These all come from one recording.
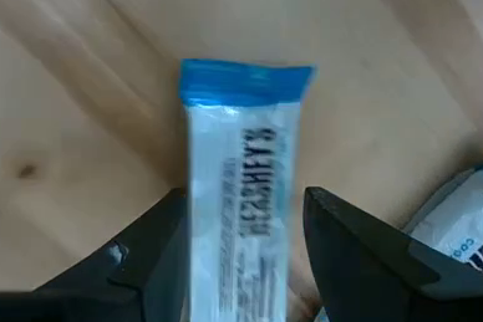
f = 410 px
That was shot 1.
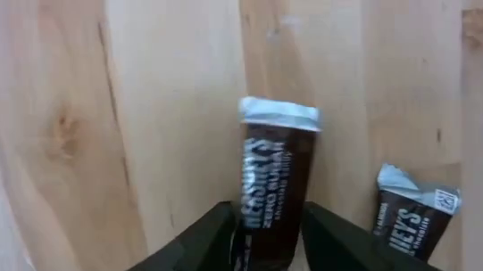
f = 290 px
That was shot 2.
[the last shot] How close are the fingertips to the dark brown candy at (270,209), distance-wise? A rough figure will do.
0.02 m
